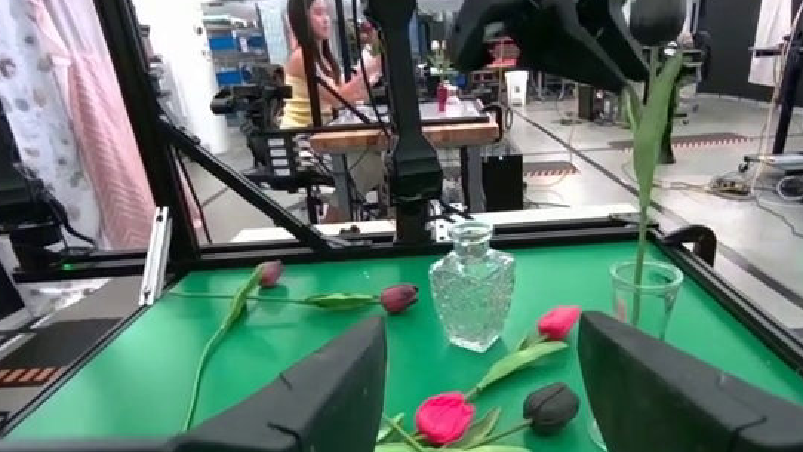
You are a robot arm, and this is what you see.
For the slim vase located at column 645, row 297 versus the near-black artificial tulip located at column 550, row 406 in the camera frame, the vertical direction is up.
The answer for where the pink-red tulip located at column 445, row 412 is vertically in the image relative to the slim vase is down.
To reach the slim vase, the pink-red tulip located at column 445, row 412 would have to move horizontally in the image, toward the right.
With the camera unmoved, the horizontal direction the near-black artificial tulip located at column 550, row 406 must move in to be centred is left.
